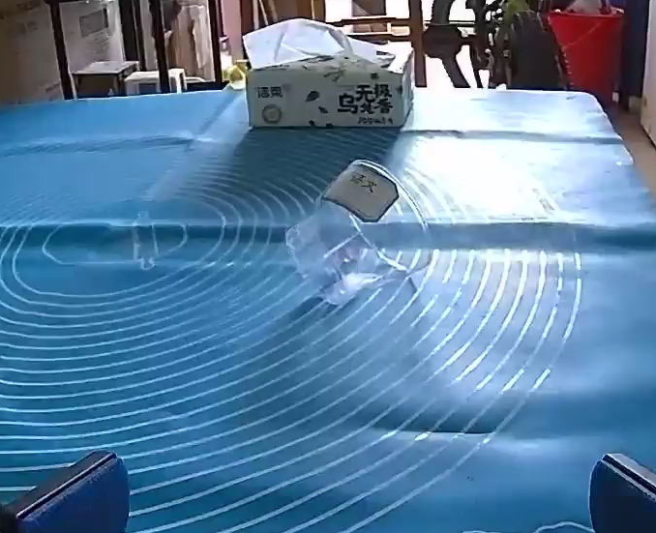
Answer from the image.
Depth ordering question: the point at column 234, row 244 in front of the point at column 305, row 509 relative to the camera? no
Depth-wise, which is further back, the point at column 132, row 112 or the point at column 399, row 426? the point at column 132, row 112
What's the camera depth reading for the point at column 434, row 448? roughly 25.6 cm
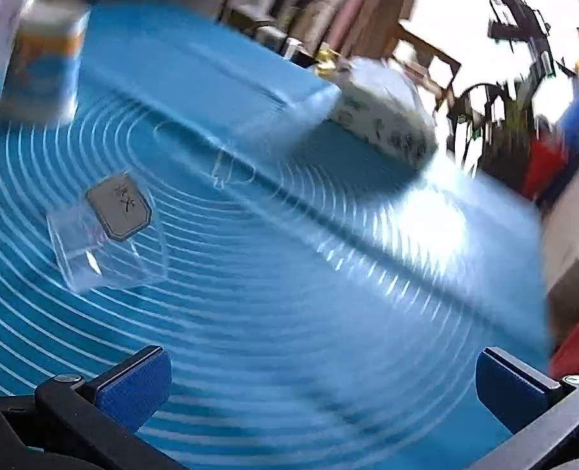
Depth ordering question: the point at column 142, row 39 in front of the point at column 15, row 407 relative to the camera? no
Depth-wise, which is further back, the point at column 477, row 13 or the point at column 444, row 460? the point at column 477, row 13
What's the camera depth reading for the point at column 558, row 356? roughly 97.2 cm
